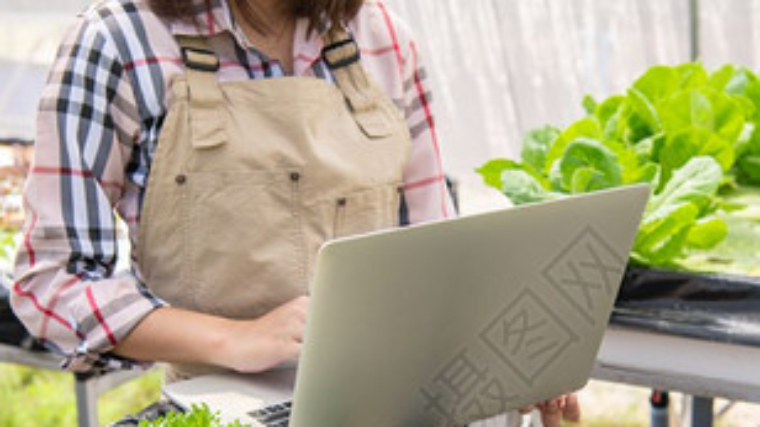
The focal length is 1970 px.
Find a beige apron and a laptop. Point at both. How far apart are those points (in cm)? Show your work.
Beige apron: pixel (265, 181), depth ≈ 205.6 cm
Laptop: pixel (437, 329), depth ≈ 167.9 cm
Offset in the image plane ≈ 25.1 cm
Depth offset = 205.6 − 167.9 = 37.7 cm
Distance = √(offset in the image plane² + depth offset²) = √(25.1² + 37.7²) = 45.3 cm
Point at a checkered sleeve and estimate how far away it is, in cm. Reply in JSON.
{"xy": [80, 206], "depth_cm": 196.5}
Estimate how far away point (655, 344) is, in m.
2.487
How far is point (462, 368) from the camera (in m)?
1.743
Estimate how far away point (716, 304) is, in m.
2.430
